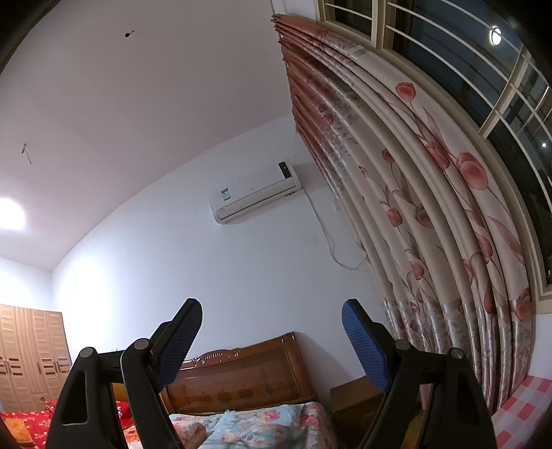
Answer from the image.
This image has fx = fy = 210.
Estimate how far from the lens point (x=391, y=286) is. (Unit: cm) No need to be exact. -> ~116 centimetres.
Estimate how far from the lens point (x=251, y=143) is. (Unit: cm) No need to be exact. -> ~220 centimetres.
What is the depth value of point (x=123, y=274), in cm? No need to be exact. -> ~214 centimetres.
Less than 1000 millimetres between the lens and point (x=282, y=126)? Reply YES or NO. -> NO.
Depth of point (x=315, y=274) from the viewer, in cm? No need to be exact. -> ~171 centimetres.
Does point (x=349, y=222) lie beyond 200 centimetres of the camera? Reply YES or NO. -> NO.
